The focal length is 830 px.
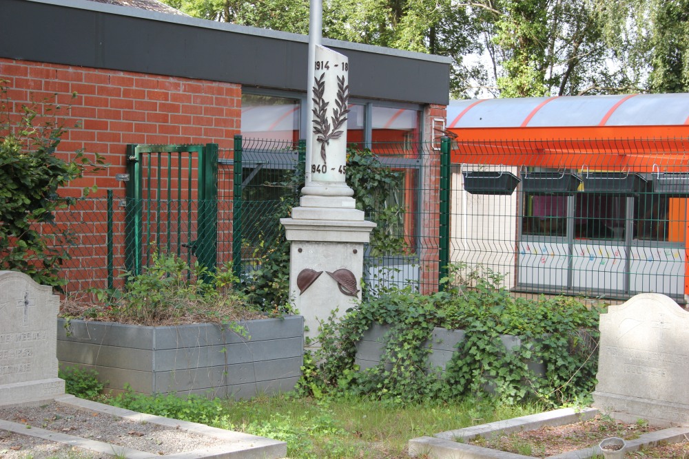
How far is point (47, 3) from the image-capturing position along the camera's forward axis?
27.5 feet

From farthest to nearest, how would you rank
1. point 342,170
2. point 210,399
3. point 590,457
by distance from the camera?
point 342,170 > point 210,399 > point 590,457

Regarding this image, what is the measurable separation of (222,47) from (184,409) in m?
5.16

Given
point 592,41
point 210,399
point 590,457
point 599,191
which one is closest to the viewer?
point 590,457

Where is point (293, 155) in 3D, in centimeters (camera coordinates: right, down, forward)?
(-65, -93, 1052)

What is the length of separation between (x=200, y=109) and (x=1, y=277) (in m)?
4.23

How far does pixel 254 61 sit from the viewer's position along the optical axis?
1008cm

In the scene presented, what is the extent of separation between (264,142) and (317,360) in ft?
12.6

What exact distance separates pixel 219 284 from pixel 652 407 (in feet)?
11.9

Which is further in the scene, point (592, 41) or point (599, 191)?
point (592, 41)

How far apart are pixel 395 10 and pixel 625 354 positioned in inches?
944

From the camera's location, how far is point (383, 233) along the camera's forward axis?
8547 millimetres

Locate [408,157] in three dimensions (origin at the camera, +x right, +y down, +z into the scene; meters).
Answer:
(0.89, -1.00, 11.59)

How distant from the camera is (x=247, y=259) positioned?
328 inches

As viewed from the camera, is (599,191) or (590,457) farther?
(599,191)

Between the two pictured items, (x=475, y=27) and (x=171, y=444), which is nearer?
(x=171, y=444)

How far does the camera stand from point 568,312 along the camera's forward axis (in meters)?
6.85

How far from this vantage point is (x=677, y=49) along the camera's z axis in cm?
2317

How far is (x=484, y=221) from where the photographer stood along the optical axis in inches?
610

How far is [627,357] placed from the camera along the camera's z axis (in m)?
6.07

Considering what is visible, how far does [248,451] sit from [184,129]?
555 centimetres

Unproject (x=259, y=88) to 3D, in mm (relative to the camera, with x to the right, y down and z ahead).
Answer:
(-1065, -1767, 10391)

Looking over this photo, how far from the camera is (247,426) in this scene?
5734mm
